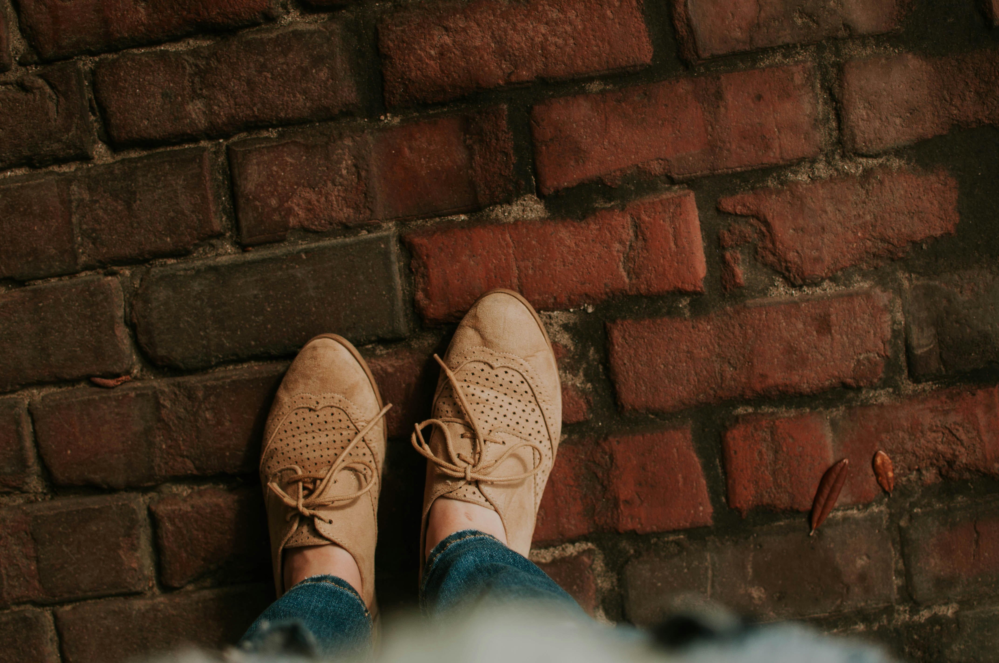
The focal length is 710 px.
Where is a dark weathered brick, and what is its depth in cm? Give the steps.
Pixel: (562, 258)
Opposite edges: (415, 273), (699, 243)
Size in pixels = √((699 − 415)² + (273 − 243)²) = 286 px
Real size ≈ 20.5 cm
Distance = focal length × real size / size in pixels = 710 × 20.5 / 286 = 50.9 cm
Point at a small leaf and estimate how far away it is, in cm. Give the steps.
Pixel: (828, 492)
Opposite edges: (809, 535), (843, 458)
Size in pixels = √((843 − 809)² + (535 − 458)²) = 84 px
Real size ≈ 6.1 cm
Distance = focal length × real size / size in pixels = 710 × 6.1 / 84 = 51.6 cm
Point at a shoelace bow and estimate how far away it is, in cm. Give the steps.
Pixel: (479, 444)
Opposite edges: (427, 419), (518, 480)
Size in pixels = √((518 − 427)² + (480 − 419)²) = 110 px
Real size ≈ 8.0 cm
Distance = focal length × real size / size in pixels = 710 × 8.0 / 110 = 51.6 cm
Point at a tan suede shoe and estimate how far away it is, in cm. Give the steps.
Pixel: (326, 457)
Opposite edges: (326, 333), (366, 603)
Size in pixels = √((366 − 326)² + (603 − 333)²) = 273 px
Real size ≈ 20.0 cm
Distance = focal length × real size / size in pixels = 710 × 20.0 / 273 = 52.0 cm
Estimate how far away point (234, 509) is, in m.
0.532
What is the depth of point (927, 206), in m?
0.509
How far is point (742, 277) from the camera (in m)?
0.508
